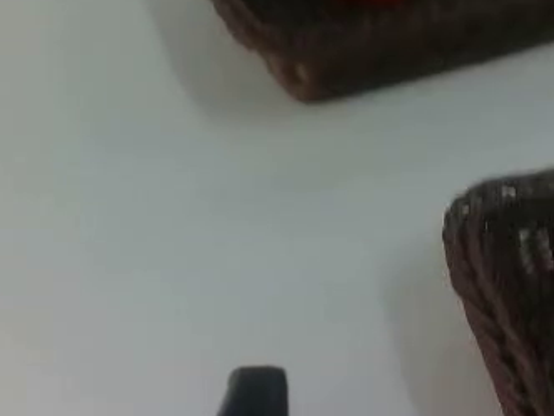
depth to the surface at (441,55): 59 centimeters
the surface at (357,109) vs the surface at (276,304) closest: the surface at (276,304)
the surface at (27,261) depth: 53 centimeters
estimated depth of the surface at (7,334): 50 centimeters
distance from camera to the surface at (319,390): 47 centimeters
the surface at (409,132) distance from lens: 58 centimeters
